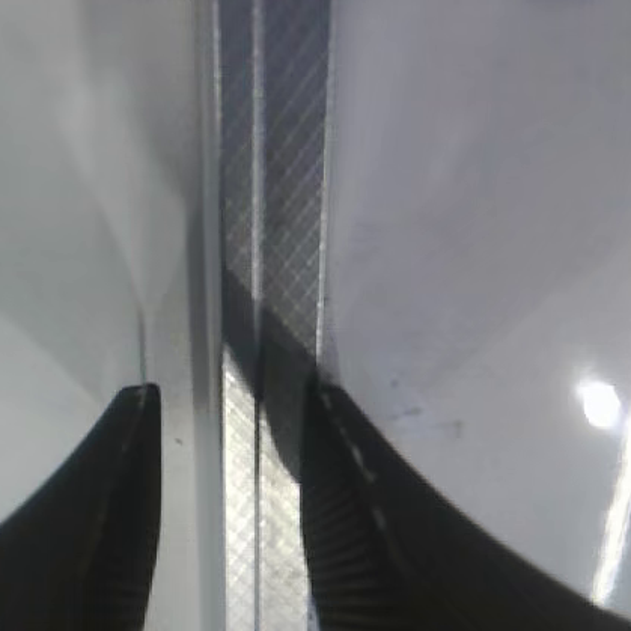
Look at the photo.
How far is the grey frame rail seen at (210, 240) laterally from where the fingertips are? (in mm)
4 mm to the left

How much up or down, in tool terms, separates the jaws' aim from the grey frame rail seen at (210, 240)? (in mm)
33 mm up

